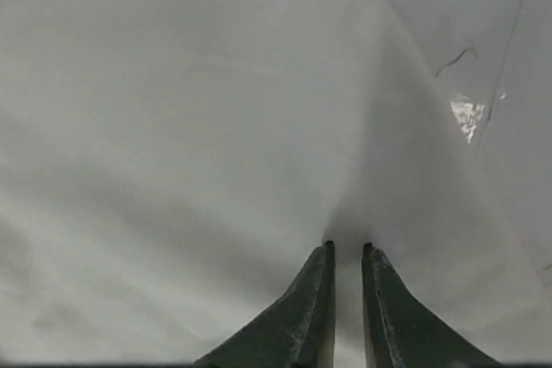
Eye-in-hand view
In the gripper's forward direction, the gap from the tips to the white cloth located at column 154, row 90 measures 0.027 metres.
Measured sideways from the fingers, the position of the white cloth is 0.047 metres to the left.
